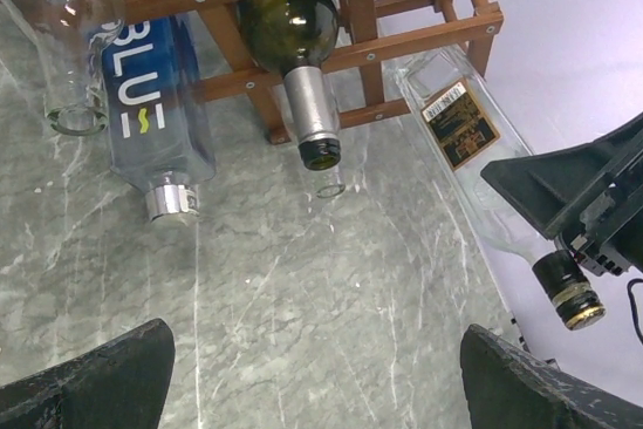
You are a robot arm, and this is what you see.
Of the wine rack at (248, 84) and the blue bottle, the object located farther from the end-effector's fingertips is the wine rack.
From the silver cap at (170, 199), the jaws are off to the right as seen in the photo.
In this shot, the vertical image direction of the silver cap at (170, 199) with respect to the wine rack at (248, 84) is down.
